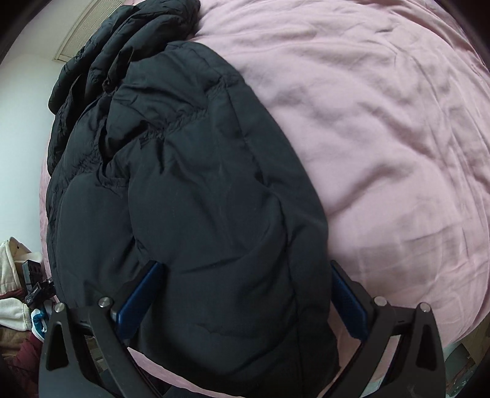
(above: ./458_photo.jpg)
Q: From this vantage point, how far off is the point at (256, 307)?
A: 7.3 cm
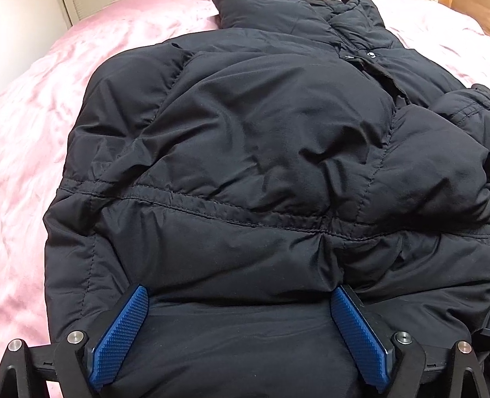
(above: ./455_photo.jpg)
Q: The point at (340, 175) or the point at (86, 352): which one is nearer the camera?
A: the point at (86, 352)
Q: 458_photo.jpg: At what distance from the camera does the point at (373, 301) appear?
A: 6.3 cm
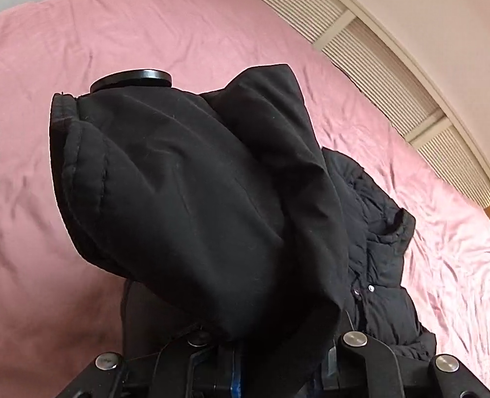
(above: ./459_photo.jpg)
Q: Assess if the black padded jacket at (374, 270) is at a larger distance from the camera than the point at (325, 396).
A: yes
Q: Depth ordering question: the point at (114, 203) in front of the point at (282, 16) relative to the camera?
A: yes
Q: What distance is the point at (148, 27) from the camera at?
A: 51.3 cm
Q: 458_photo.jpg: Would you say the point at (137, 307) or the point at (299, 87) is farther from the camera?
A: the point at (299, 87)
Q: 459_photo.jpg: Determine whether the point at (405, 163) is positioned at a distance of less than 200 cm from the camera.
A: yes
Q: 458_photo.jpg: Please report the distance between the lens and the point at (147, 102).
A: 13.4 cm
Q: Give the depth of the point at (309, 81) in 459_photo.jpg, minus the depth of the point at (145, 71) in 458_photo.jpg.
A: 77.3 cm
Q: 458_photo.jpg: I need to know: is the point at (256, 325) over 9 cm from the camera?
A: no
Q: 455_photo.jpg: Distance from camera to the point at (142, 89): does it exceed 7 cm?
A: yes
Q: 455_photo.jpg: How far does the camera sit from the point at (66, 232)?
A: 10.0 cm
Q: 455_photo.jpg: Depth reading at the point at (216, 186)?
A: 9.8 cm
